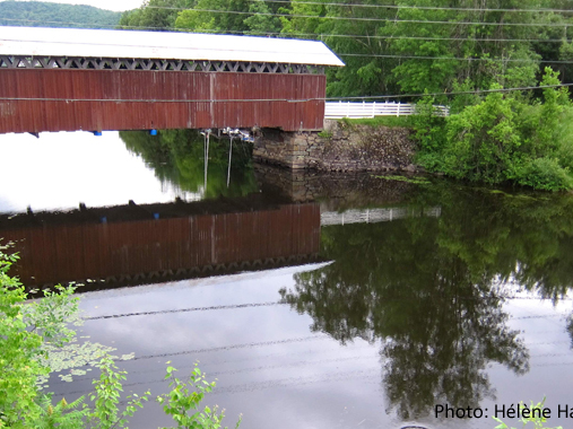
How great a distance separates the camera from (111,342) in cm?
1003

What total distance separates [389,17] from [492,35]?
5.98 m

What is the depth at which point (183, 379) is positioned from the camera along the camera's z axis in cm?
898

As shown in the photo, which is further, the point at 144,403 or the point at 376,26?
the point at 376,26

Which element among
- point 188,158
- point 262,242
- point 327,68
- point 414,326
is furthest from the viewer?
point 327,68

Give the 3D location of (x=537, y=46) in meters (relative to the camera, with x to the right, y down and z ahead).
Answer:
(17.45, -11.70, 37.64)

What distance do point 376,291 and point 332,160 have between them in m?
15.1

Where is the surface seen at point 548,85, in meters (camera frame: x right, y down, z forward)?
(11.25, -5.56, 23.23)

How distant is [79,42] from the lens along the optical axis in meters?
20.1

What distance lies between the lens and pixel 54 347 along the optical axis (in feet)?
31.6

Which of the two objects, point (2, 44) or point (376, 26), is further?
point (376, 26)

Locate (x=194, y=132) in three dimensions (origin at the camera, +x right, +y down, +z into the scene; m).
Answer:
(-6.88, -6.15, 39.31)

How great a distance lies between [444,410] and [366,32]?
26392 mm

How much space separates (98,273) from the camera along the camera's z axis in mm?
13198

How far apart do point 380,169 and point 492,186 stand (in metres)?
5.74

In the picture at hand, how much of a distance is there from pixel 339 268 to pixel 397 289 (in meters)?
1.85

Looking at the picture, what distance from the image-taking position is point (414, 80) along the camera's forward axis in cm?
2884

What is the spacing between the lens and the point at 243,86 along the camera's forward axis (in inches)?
939

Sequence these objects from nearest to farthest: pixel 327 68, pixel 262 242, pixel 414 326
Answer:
pixel 414 326, pixel 262 242, pixel 327 68

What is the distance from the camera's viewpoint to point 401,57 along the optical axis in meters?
28.5

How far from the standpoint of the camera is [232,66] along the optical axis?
77.9ft

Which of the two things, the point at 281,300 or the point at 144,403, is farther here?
the point at 281,300

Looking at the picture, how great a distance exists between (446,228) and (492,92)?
28.1 ft
